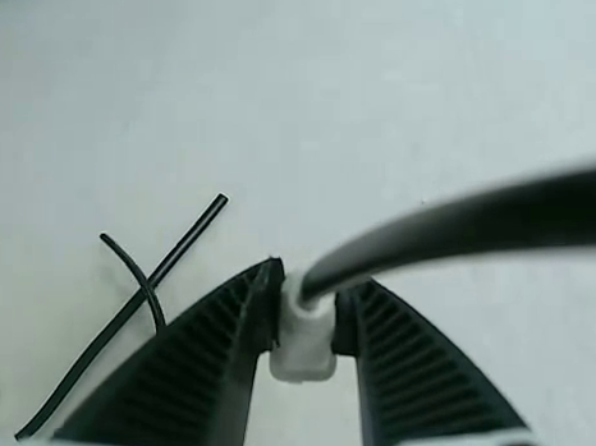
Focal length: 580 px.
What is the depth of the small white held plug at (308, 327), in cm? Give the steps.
Physical size ≈ 1.2 cm
Edges: (279, 327), (334, 327)
Apparent size = 334 - 279 = 55 px
Distance from the camera = focal length · physical size / apparent size = 580 · 1.2 / 55 = 12.7 cm
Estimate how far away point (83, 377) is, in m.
0.25
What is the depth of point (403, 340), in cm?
10.5
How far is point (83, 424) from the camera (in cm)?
8.3
